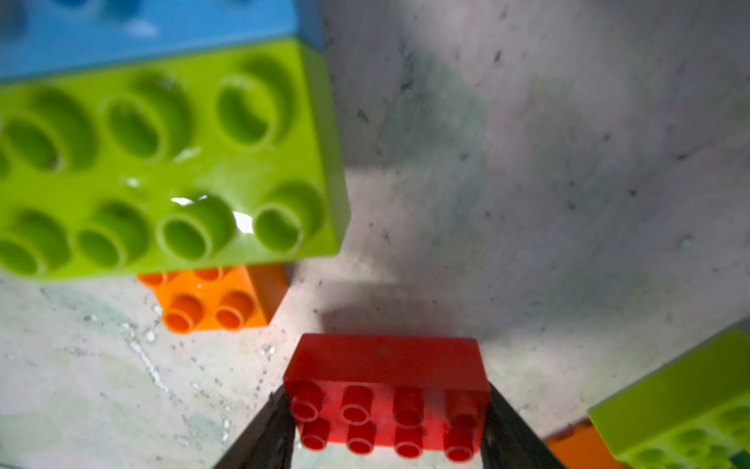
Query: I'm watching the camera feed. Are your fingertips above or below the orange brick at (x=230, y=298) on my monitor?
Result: below
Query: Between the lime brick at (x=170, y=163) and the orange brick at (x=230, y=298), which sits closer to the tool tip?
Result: the orange brick
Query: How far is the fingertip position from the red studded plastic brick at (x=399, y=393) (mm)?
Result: 20 millimetres
